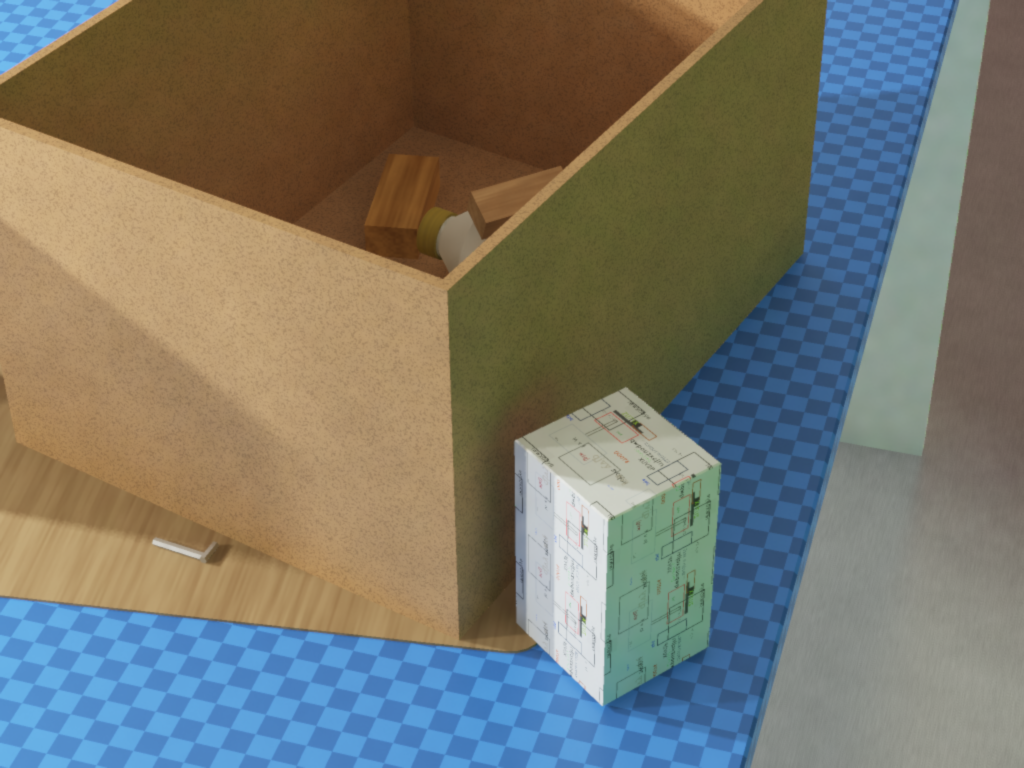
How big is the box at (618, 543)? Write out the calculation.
True size ≈ 15.0 cm
Endpoints: (618, 391), (618, 696)
Size in the image = 696 − 391 = 305 px
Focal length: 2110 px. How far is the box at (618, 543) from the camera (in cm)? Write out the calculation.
Distance = focal length × true size / size in the image = 2110 × 15.0 / 305 = 103.8 cm
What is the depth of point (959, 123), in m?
2.031
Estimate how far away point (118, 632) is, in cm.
108.0
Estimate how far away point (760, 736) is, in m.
1.978
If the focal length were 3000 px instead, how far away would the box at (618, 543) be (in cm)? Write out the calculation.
Distance = focal length × true size / size in the image = 3000 × 15.0 / 305 = 147.5 cm
